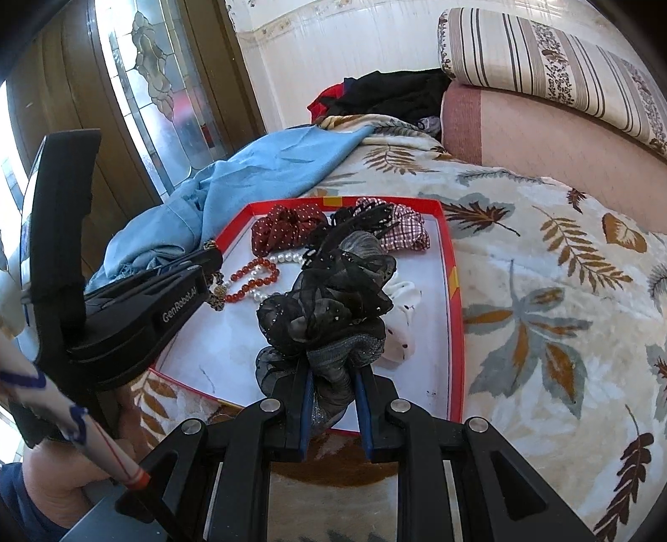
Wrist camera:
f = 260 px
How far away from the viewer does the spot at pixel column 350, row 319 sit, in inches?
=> 4.2 in
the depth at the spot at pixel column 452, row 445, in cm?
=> 5.8 cm
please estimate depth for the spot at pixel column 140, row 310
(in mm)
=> 76 mm
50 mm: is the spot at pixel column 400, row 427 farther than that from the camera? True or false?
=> true
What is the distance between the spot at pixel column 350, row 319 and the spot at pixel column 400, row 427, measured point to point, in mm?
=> 51 mm
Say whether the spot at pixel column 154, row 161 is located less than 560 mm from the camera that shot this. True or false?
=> false
